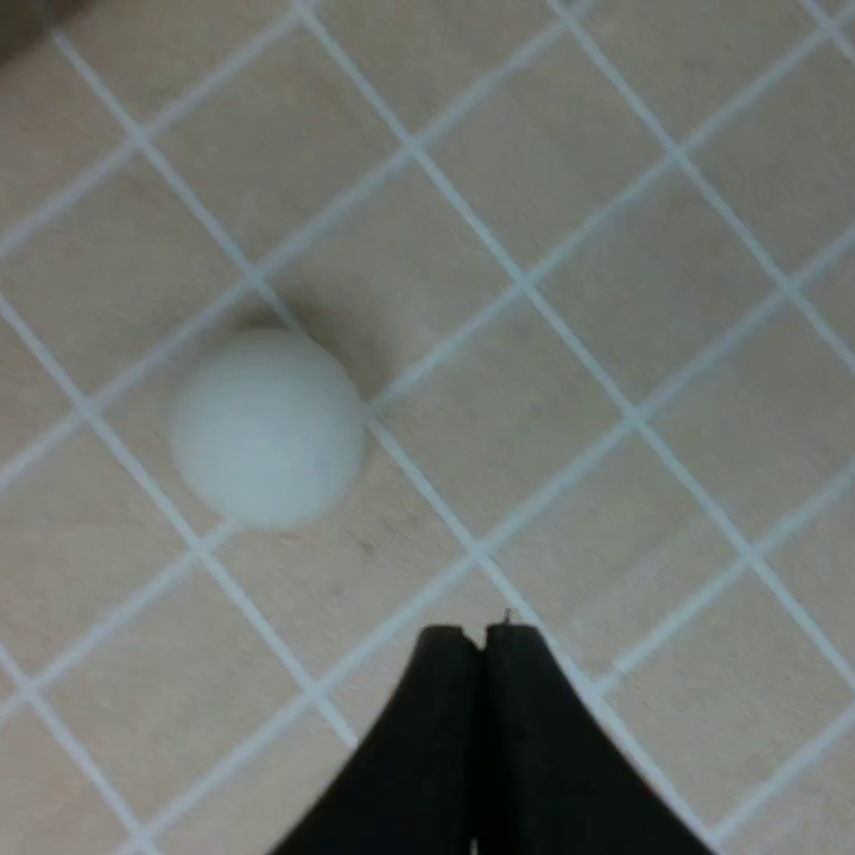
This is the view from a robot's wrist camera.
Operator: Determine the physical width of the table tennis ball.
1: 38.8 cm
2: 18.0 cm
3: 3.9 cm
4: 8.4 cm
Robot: 3: 3.9 cm
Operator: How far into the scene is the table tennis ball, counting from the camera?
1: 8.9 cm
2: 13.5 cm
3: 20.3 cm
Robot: 3: 20.3 cm
